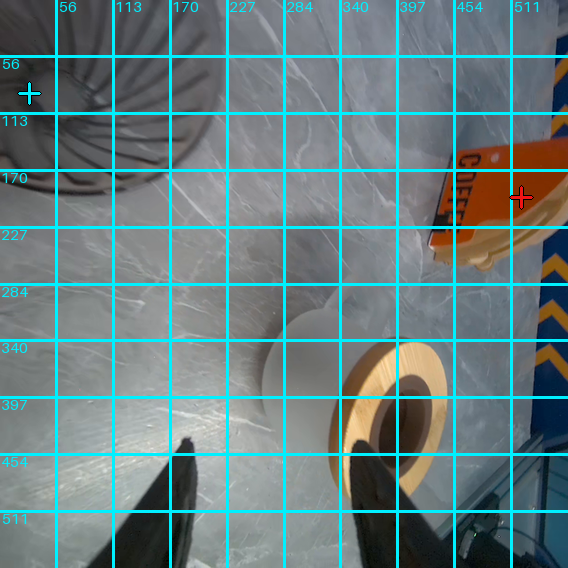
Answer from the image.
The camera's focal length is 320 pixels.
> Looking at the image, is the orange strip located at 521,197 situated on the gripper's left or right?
Right.
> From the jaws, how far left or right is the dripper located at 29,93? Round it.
Left by 0.12 metres.
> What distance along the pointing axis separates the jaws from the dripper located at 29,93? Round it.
0.12 metres.
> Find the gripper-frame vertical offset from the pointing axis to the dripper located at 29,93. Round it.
Up by 0.09 metres.
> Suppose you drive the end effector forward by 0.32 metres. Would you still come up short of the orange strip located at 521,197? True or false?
False.
